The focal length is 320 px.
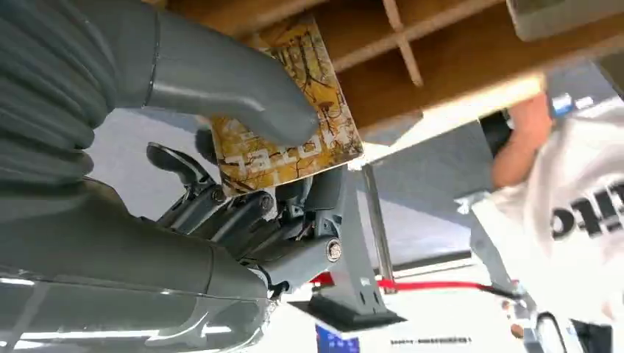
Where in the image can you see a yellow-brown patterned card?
(331, 109)

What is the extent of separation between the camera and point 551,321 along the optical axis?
4.847 ft

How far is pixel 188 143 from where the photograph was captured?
1.820 meters

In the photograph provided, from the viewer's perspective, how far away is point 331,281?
1.322m

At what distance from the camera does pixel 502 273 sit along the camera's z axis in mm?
2951
